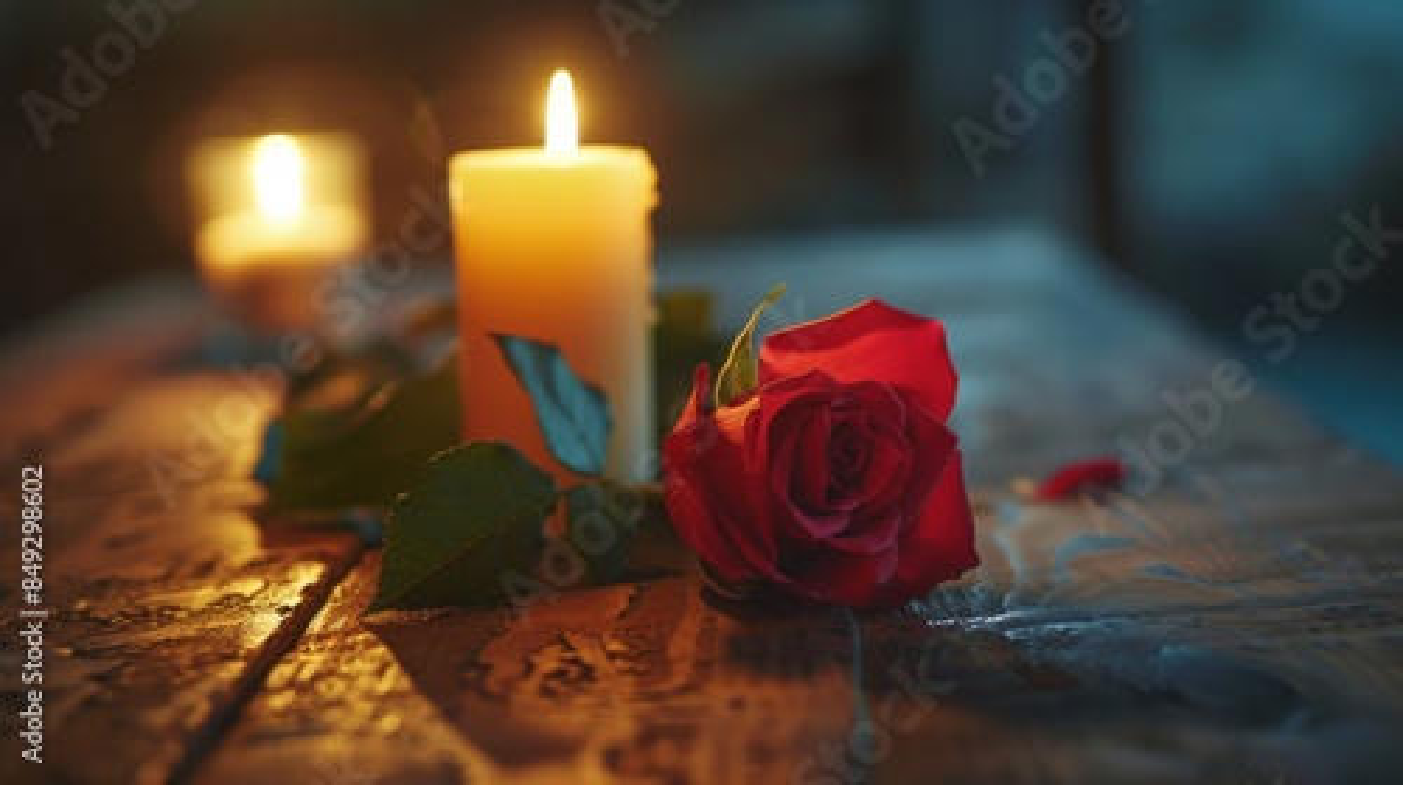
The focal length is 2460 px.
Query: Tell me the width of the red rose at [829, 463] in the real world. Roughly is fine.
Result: about 74 mm
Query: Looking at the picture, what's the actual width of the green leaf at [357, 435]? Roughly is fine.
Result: about 45 mm
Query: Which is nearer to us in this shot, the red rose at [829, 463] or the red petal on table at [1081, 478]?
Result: the red rose
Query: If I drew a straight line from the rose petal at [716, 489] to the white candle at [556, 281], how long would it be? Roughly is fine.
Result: about 123 mm
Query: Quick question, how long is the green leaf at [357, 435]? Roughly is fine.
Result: about 66 mm
